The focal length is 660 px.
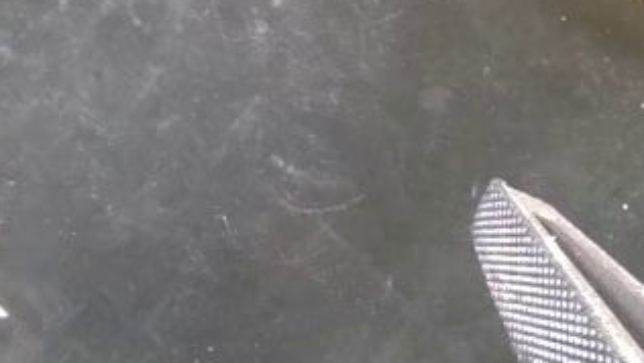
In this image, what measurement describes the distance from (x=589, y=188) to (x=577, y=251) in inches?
7.14

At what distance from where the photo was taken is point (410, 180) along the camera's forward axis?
0.276 metres

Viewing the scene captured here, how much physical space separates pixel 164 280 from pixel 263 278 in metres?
0.041

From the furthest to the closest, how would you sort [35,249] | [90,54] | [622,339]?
[90,54] → [35,249] → [622,339]

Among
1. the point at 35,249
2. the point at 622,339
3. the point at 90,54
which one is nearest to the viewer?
the point at 622,339

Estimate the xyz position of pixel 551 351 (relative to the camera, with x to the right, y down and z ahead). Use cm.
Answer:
(3.3, 2.6, 10.5)

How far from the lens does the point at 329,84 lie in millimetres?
283

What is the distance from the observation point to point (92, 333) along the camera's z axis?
0.255m

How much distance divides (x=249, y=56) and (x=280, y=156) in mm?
46

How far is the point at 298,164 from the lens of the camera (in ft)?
0.903

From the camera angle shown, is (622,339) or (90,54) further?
(90,54)

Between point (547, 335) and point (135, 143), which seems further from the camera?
point (135, 143)

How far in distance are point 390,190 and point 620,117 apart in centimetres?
9.2

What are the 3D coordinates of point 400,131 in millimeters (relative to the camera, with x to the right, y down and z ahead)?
(30, -20, 280)

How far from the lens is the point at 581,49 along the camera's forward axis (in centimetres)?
29.2

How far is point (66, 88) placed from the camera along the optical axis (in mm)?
278

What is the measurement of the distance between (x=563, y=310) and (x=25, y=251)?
0.734 feet

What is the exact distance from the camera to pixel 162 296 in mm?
260

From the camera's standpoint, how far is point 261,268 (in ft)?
0.868

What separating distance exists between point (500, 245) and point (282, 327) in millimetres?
151

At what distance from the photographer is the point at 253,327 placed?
0.850ft

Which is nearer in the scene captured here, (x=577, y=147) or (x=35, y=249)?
(x=35, y=249)

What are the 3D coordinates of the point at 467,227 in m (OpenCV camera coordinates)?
(0.055, 0.018, 0.273)
